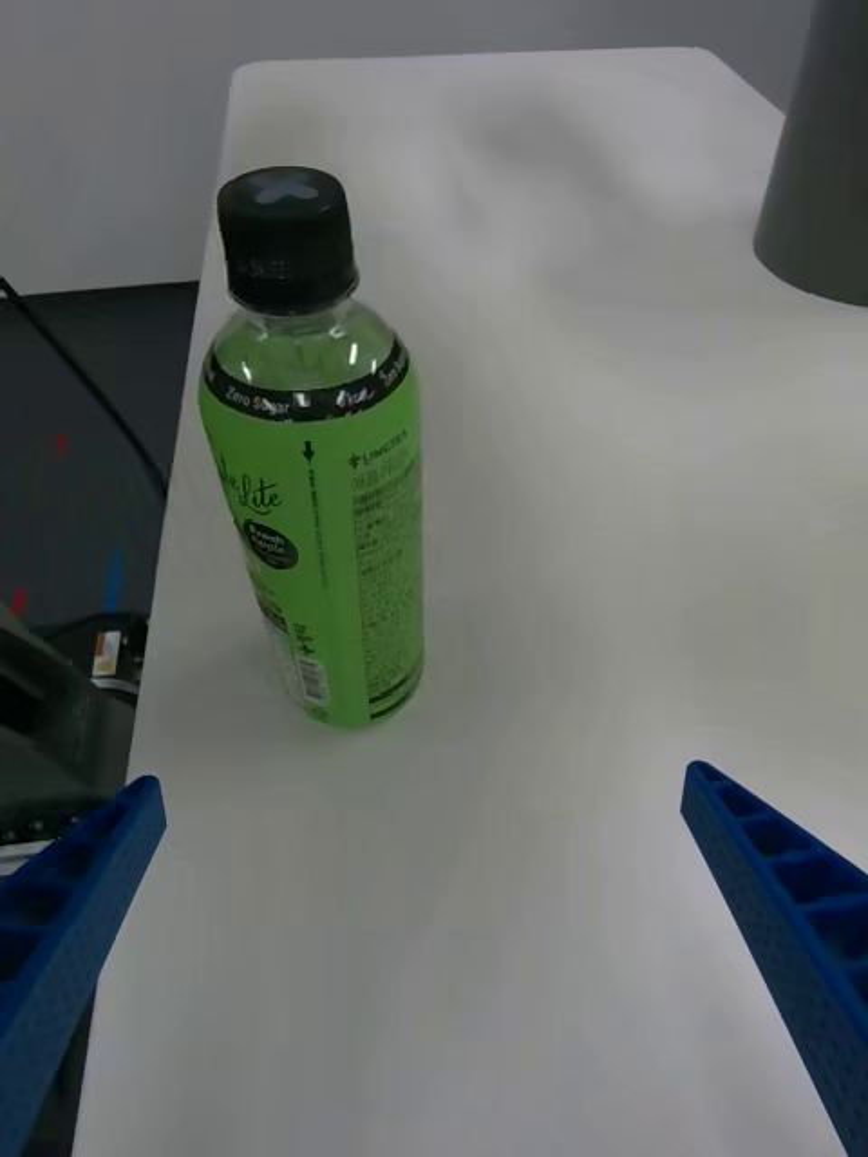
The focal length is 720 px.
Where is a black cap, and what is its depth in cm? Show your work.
Position in the image: (283, 232)
Opposite edges: (275, 166), (298, 313)
Apparent span = √((298 - 275)² + (313 - 166)²) = 149 px
True span ≈ 3.4 cm
Distance from the camera = focal length · true span / apparent span = 720 · 3.4 / 149 = 16.4 cm
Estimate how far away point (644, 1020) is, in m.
0.234
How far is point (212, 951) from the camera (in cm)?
24.4
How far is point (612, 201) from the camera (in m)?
0.630
